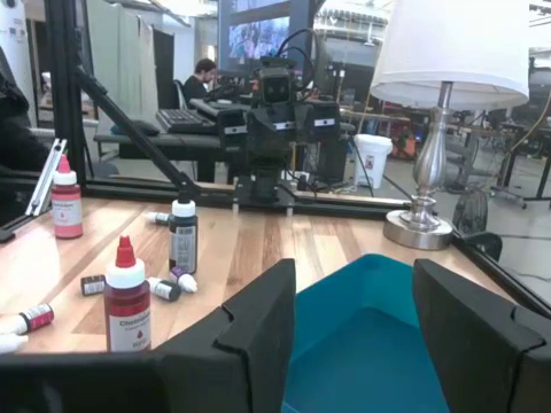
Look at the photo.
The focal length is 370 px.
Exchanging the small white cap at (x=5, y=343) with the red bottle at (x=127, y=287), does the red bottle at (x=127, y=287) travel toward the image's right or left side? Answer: left
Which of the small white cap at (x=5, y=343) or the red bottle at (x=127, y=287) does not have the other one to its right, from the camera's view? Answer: the red bottle
